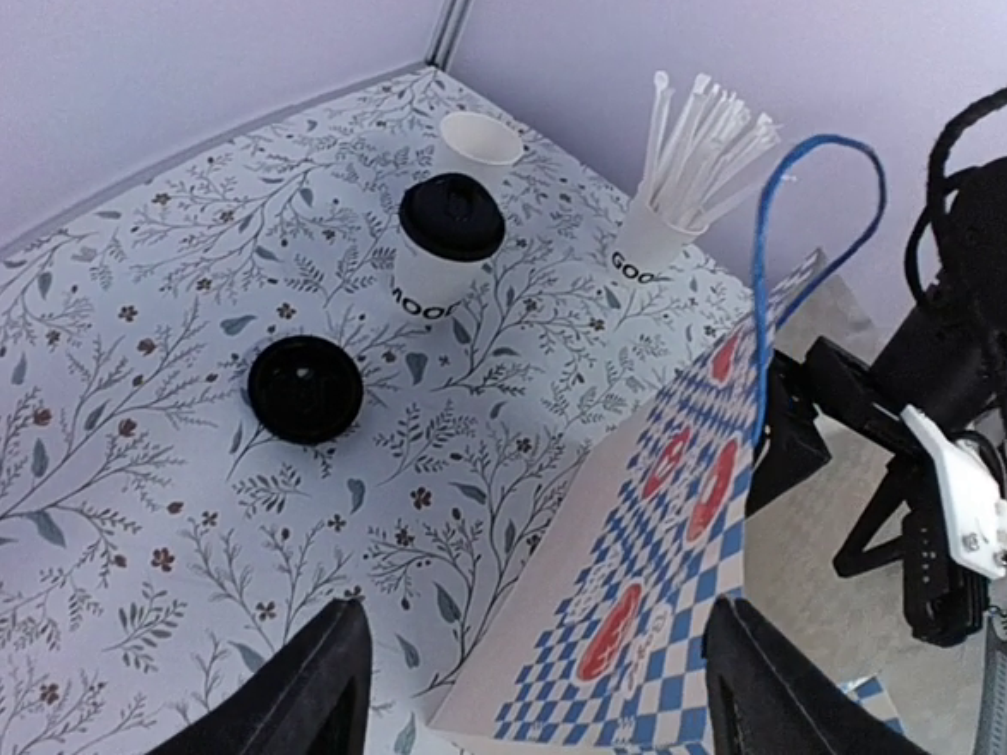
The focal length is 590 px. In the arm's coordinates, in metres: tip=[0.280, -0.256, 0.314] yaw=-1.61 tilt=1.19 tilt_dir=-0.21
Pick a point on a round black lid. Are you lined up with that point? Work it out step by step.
Round black lid: pixel (304, 378)
Spot straight below the gripper: (349, 705)
Error right in the image ≈ -0.074 m
Error up in the image ≈ 0.236 m
Image right, in the arm's axes = (cos(yaw), sin(yaw)) = (cos(-1.61), sin(-1.61)) = (-0.039, -0.999)
Image up, in the arm's axes = (-sin(yaw), cos(yaw)) = (0.999, -0.039)
Move = error right × image right + error up × image up = -0.074 × (-0.039, -0.999) + 0.236 × (0.999, -0.039) = (0.239, 0.065) m
Target = tip + move = (0.280, -0.256) + (0.239, 0.065) = (0.519, -0.191) m
Length of the move = √(0.239² + 0.065²) = 0.248 m
Lined up (within 0.02 m)? 0.248 ≥ 0.02, so no
